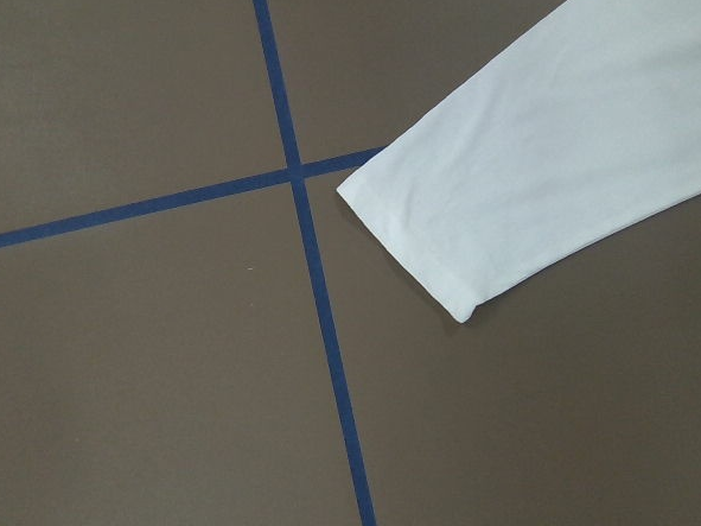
the spot at pixel (211, 111) depth (centimetres) ... 39.9
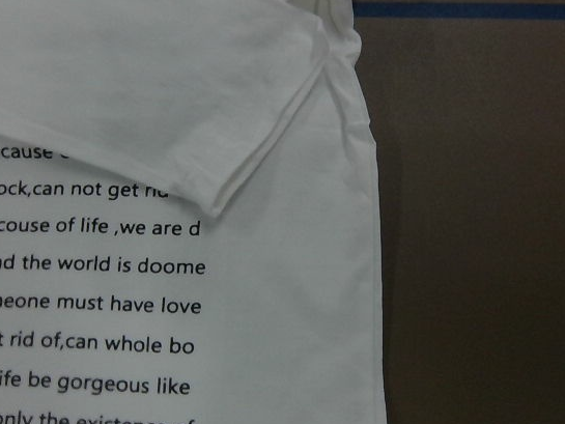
the spot at pixel (39, 272) depth (centimetres) ... 28.5
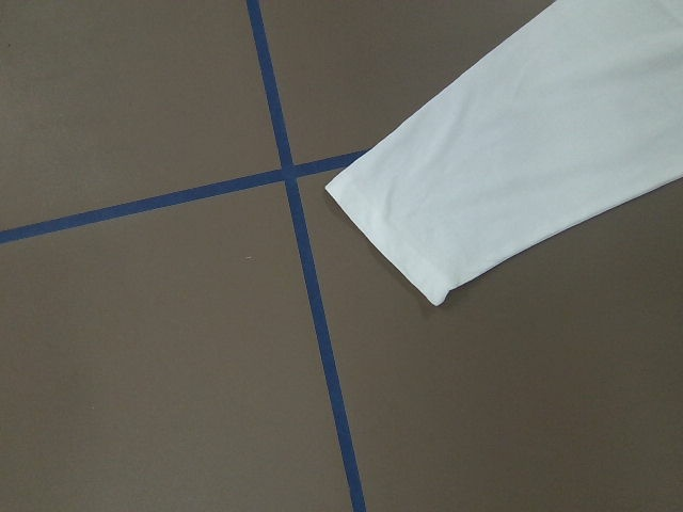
the spot at pixel (3, 331) depth (centimetres) ... 40.2
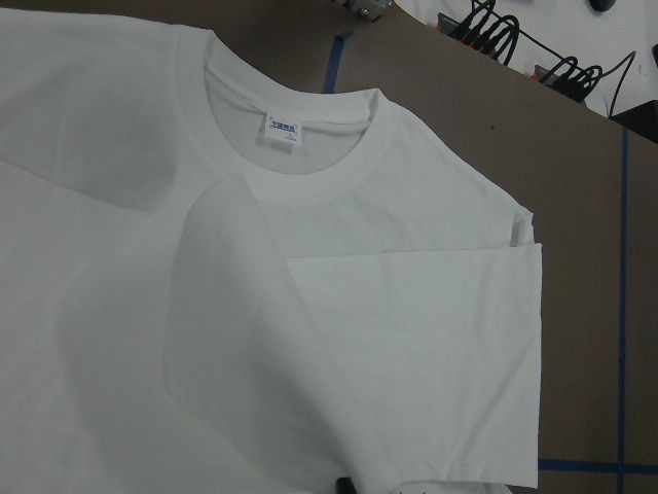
the spot at pixel (21, 471) depth (centimetres) ... 26.8
